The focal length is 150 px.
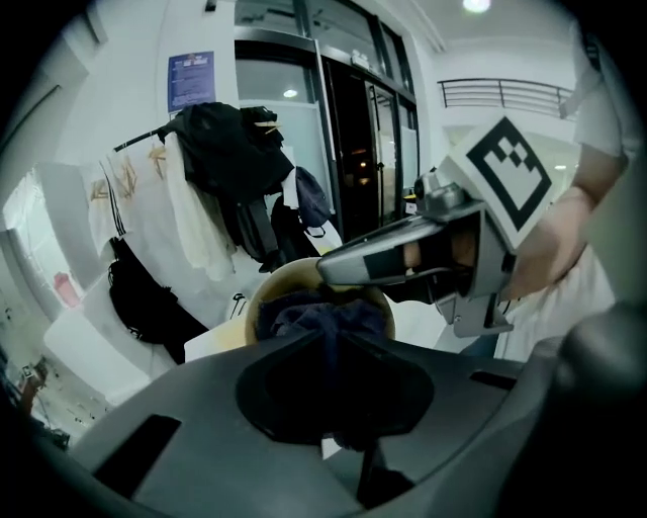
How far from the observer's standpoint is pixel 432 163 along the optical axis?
2.56m

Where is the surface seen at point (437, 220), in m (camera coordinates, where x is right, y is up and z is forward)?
(0.070, 0.023, 0.084)

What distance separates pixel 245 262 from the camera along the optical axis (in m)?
1.03

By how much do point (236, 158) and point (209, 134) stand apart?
15.7 centimetres

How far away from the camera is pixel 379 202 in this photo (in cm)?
229.6

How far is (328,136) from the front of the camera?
135.4 centimetres

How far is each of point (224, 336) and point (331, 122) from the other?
1.89 meters

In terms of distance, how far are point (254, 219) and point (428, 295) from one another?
0.74 meters

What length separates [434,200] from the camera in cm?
9.8

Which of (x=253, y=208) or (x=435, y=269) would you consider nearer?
(x=435, y=269)

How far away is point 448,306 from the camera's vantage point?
0.11 metres

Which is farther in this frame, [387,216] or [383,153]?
[387,216]

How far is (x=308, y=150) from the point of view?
1374 mm

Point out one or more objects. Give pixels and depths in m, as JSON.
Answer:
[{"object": "dark blue cloth", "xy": [318, 317], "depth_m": 0.104}, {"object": "bowl", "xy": [266, 288], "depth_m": 0.124}]

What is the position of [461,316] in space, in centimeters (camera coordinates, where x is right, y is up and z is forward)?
(11.3, -5.0, 9.8)

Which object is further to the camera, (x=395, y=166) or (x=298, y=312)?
(x=395, y=166)

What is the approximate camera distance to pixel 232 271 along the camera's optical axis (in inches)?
30.20

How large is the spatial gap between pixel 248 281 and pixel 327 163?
142.8cm
